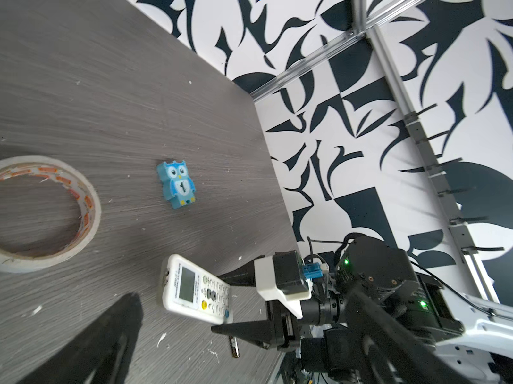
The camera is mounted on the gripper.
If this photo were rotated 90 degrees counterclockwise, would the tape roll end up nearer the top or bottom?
bottom

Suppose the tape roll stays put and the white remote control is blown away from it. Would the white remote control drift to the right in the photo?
yes

